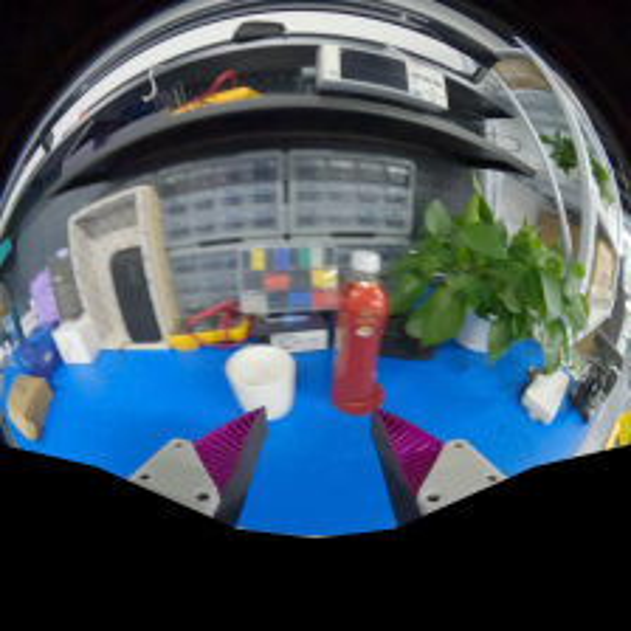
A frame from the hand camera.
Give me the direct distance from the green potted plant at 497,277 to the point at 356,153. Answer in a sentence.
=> Measured in 3D, the distance from the green potted plant at 497,277 to the point at 356,153 is 14.3 inches.
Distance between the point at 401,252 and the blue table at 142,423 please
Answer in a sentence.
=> In the real scene, the point at 401,252 and the blue table at 142,423 are separated by 25.0 inches, point to point.
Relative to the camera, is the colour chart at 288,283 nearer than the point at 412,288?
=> no
